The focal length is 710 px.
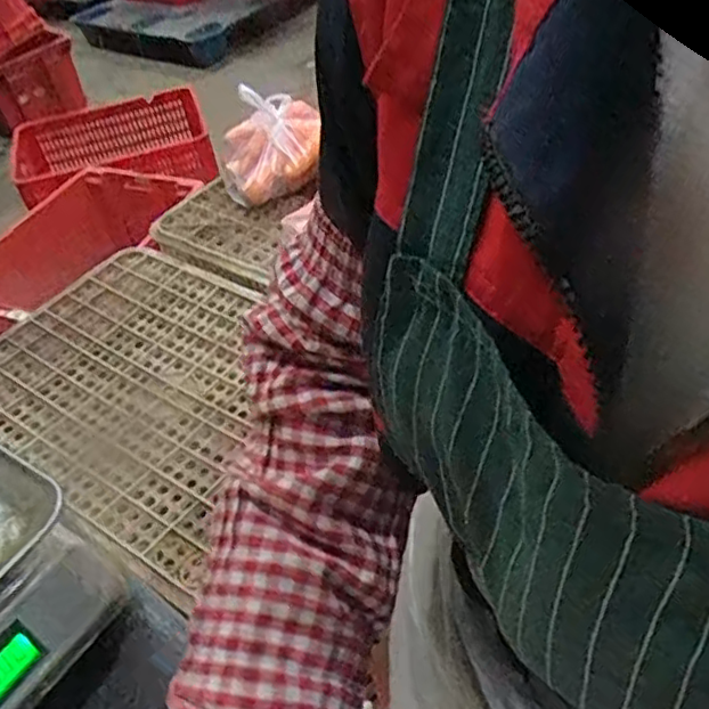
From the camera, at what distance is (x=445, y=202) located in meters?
0.221

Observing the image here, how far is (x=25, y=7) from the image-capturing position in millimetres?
1701

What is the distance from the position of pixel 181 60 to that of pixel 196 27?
0.118 metres

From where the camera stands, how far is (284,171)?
1125mm

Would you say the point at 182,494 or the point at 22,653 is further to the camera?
the point at 182,494

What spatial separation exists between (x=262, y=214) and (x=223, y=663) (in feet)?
2.951

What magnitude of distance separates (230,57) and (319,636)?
221.3 cm

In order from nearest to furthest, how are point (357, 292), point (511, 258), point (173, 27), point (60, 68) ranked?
point (511, 258) → point (357, 292) → point (60, 68) → point (173, 27)

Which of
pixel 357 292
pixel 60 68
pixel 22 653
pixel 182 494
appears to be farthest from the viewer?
pixel 60 68

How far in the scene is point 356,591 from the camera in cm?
32.7

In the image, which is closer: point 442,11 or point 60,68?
point 442,11

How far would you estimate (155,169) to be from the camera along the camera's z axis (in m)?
1.851

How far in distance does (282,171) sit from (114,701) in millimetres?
862

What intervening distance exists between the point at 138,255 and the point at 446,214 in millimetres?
923

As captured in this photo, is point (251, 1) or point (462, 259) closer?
point (462, 259)

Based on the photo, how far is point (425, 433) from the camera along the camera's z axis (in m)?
0.243

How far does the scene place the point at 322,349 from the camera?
0.335 m

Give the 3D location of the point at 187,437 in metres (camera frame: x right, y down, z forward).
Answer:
(-0.202, 0.100, 0.859)

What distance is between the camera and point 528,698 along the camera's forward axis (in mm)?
347

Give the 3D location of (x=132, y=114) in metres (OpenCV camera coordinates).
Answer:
(-0.537, -0.582, 1.717)

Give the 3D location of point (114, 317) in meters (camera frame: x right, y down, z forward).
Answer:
(-0.340, -0.052, 1.004)

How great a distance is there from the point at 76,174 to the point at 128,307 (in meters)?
0.804

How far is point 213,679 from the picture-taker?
300mm
